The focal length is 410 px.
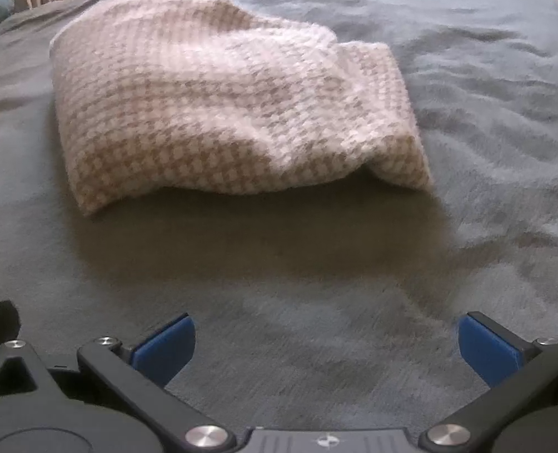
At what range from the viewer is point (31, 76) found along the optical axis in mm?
510

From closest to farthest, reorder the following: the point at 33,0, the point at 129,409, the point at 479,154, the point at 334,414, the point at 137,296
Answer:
the point at 129,409 → the point at 334,414 → the point at 137,296 → the point at 479,154 → the point at 33,0

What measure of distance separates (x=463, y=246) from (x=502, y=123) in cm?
18.9

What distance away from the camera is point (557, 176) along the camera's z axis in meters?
0.323

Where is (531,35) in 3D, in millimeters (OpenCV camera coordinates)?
(406, -321, 537)

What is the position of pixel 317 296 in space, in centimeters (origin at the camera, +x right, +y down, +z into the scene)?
(2.4, 4.5, 26.4)

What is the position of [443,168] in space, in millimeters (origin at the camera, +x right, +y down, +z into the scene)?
(140, -50, 333)

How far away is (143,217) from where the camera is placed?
0.318m

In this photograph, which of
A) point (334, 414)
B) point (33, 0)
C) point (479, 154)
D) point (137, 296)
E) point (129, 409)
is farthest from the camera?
point (33, 0)

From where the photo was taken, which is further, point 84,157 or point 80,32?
point 80,32

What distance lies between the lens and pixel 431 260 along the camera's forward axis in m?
0.272

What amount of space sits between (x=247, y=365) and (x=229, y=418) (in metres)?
0.035

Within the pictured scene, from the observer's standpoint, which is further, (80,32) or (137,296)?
(80,32)

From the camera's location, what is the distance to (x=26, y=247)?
11.92 inches

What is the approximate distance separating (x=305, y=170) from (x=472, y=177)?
0.481 feet

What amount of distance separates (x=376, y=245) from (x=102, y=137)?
0.232 m

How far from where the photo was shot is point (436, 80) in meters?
0.433

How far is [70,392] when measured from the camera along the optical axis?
0.277 feet

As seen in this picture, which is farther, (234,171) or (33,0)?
(33,0)

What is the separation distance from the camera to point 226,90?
1.117 ft

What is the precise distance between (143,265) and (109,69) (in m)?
0.192

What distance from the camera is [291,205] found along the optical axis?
317mm

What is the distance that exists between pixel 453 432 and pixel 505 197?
0.302 meters
